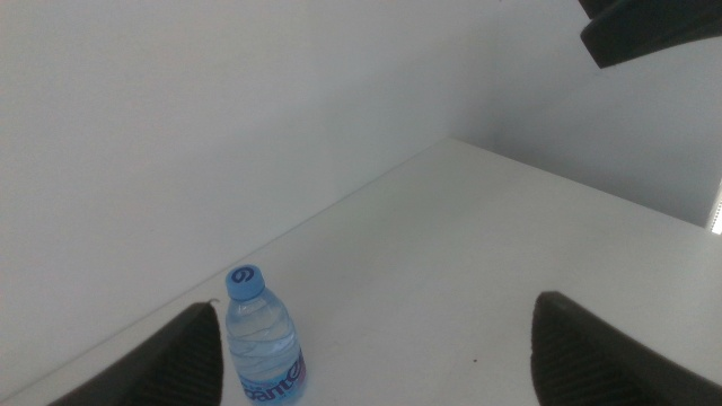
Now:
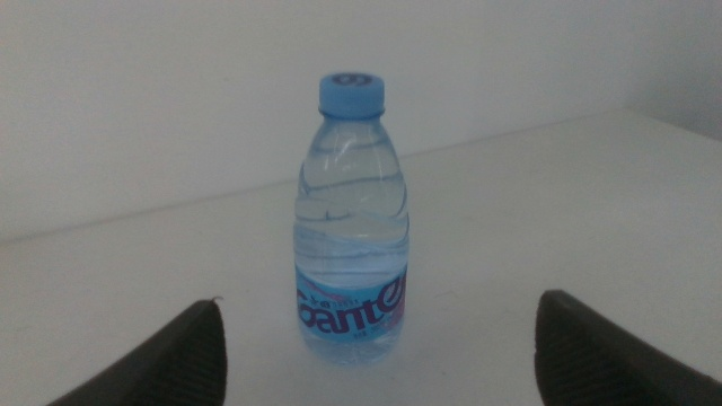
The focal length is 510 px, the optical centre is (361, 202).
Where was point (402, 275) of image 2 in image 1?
[298, 358]
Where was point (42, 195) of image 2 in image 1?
[45, 345]
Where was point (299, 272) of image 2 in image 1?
[240, 376]
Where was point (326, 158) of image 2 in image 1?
[240, 320]
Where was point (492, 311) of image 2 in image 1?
[363, 348]
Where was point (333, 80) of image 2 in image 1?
[232, 279]
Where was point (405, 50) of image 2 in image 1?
[277, 162]
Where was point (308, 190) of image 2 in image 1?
[234, 337]
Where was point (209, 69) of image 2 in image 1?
[141, 226]
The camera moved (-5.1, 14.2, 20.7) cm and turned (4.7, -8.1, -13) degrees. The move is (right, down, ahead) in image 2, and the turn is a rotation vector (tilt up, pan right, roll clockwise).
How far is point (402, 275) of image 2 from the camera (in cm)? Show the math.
In image 1: (298, 358)
Lens distortion: small
Corrected for the turn = (298, 358) rotated by (-4.7, 8.1, 13) degrees = (330, 392)
Disparity in y = 392 - 275 = 117 px
Pixels from centre = 392 - 202 = 190 px
Depth = (focal length · move down - pixels from centre · move ahead) / disparity = (510 · 14.2 - 190 · 20.7) / 117 = (7242 - 3933) / 117 = 3309 / 117 = 28.3 cm
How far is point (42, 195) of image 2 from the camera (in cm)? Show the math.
In image 1: (45, 345)
Lens distortion: small
Corrected for the turn = (45, 345) rotated by (-4.7, 8.1, 13) degrees = (105, 315)
Disparity in y = 315 - 195 = 120 px
Pixels from centre = 315 - 202 = 113 px
Depth = (focal length · move down - pixels from centre · move ahead) / disparity = (510 · 14.2 - 113 · 20.7) / 120 = (7242 - 2339.1) / 120 = 4902.9 / 120 = 40.9 cm
